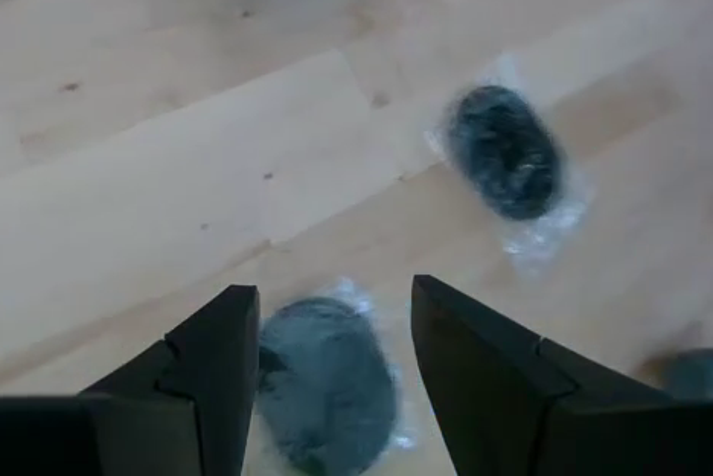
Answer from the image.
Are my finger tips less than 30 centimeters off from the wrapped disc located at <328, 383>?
Yes.

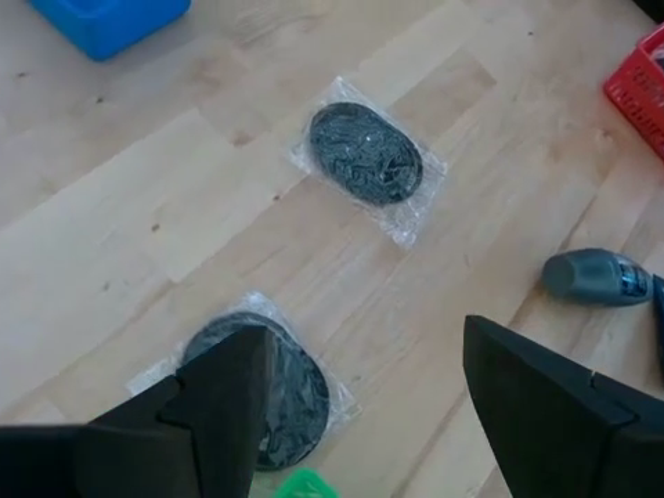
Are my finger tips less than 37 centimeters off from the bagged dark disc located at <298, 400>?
Yes.

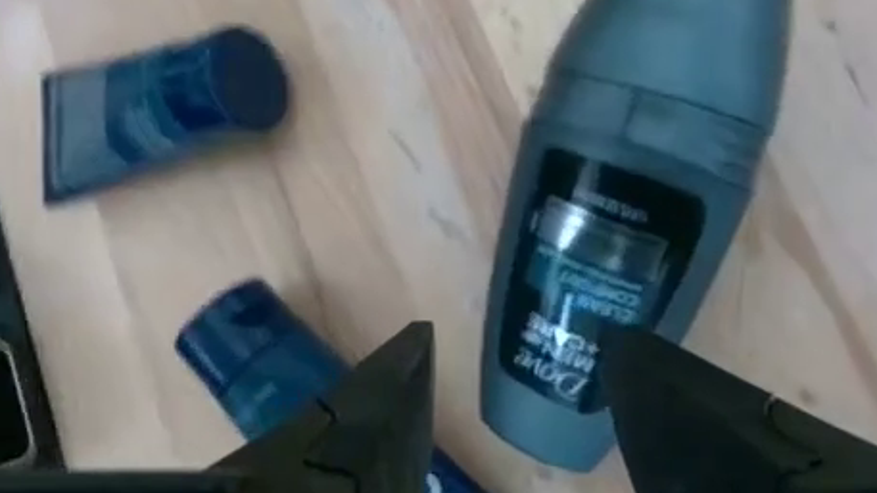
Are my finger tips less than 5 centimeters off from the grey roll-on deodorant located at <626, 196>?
Yes.

